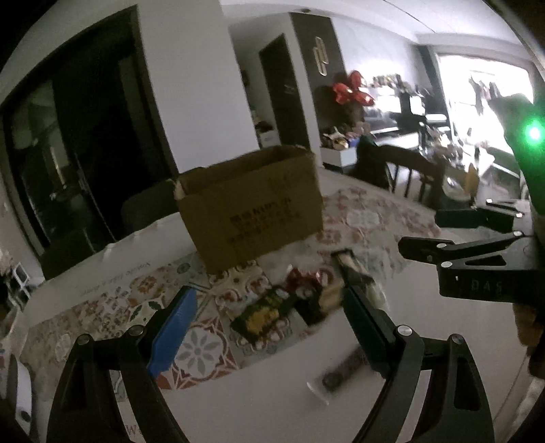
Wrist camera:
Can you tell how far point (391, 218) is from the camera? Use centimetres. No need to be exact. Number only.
37
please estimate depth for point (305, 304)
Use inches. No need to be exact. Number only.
10
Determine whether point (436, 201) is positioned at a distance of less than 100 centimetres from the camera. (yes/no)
yes
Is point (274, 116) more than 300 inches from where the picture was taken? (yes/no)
no
